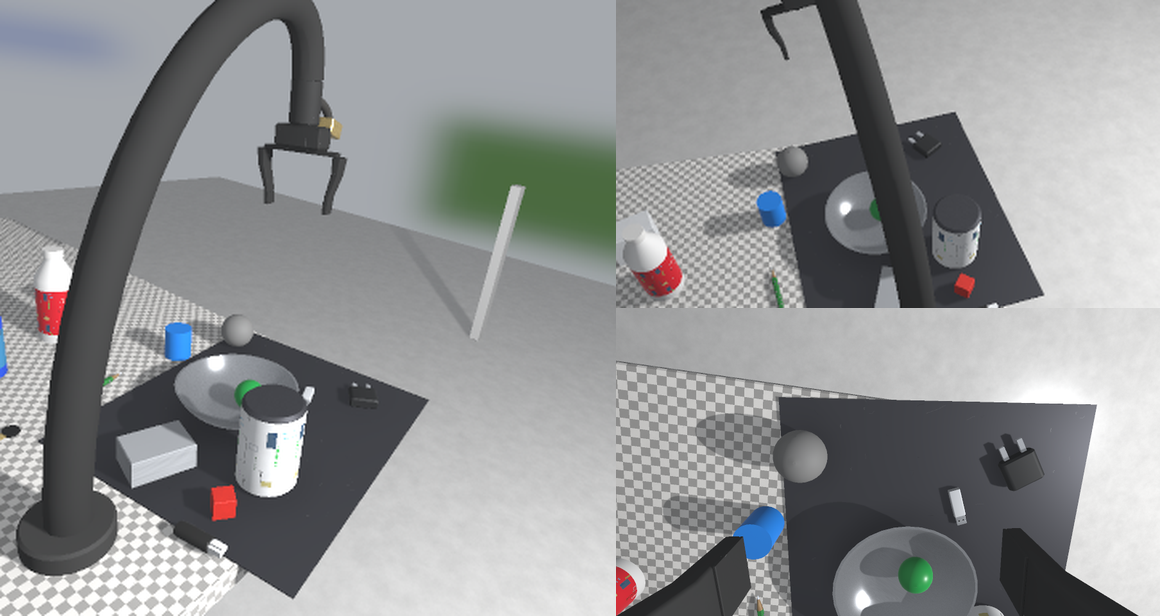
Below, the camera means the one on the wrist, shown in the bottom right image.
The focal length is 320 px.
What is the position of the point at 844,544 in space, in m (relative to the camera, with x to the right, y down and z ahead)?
(-0.056, 0.105, 0.402)

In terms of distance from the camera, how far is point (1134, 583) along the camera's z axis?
1388mm

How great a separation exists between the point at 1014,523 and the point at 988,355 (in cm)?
86.6

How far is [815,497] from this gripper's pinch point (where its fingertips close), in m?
0.280

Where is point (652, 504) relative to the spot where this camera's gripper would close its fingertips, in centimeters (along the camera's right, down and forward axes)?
(-27.8, 1.5, 26.4)

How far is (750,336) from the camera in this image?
1.070 m

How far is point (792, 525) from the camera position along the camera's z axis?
39.3cm

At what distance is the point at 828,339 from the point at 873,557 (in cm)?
88.7

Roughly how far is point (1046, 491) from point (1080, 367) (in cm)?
97.0

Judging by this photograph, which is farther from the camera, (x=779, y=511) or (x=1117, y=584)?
(x=1117, y=584)

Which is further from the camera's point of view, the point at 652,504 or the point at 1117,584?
the point at 1117,584

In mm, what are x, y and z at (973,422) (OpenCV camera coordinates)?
(99, -46, 369)

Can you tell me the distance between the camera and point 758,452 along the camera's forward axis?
1.213 feet

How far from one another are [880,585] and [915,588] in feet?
0.212

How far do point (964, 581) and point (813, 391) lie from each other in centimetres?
28.9

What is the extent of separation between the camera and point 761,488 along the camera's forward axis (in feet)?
1.251

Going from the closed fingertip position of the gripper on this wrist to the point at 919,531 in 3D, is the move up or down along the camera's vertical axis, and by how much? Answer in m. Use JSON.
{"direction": "down", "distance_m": 0.046}

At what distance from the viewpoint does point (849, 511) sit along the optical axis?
0.391 meters

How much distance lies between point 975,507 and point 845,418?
195 mm

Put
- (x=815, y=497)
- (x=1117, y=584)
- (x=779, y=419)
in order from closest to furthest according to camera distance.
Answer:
(x=779, y=419) → (x=815, y=497) → (x=1117, y=584)

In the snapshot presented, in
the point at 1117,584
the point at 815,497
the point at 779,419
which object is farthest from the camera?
the point at 1117,584

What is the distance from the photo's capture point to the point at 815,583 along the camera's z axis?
1.363ft

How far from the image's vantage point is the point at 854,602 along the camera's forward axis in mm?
399

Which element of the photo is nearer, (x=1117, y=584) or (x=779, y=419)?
(x=779, y=419)

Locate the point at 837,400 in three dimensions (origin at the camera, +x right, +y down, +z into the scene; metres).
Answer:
(-0.057, -0.069, 0.356)

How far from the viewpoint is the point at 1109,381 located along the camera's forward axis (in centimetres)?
115.7

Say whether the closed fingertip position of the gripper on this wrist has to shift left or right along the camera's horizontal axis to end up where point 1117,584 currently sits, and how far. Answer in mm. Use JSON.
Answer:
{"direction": "right", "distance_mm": 1012}
